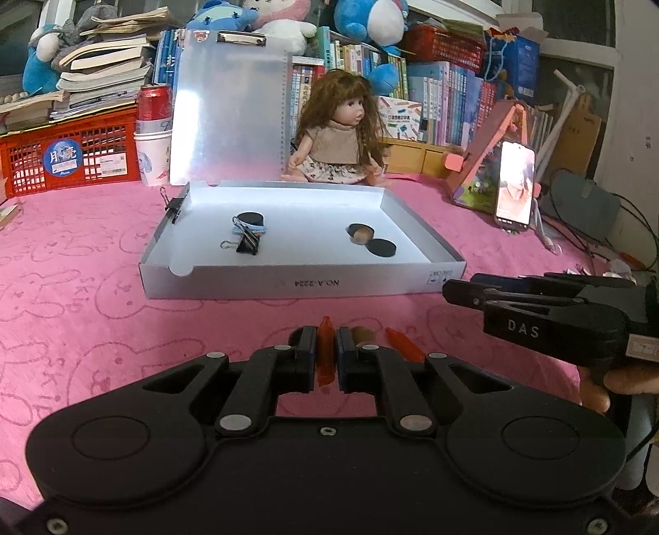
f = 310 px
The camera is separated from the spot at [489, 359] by 8.8 in.
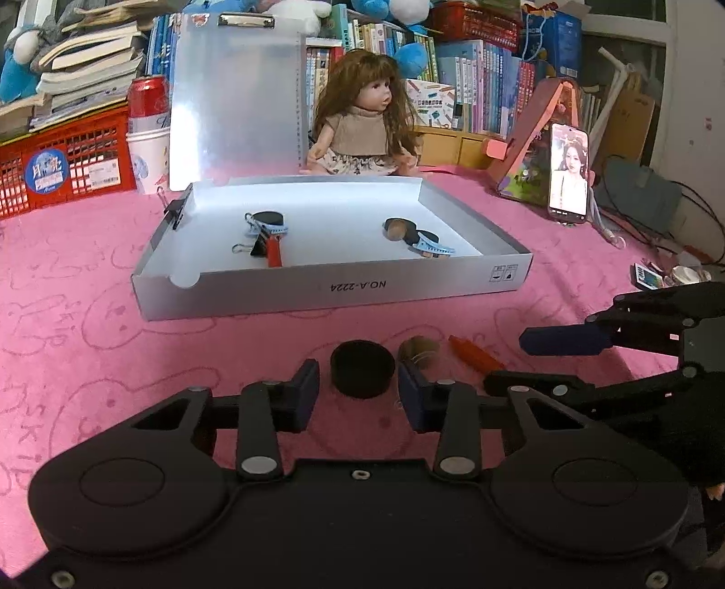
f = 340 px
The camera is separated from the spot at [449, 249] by 12.0 in.
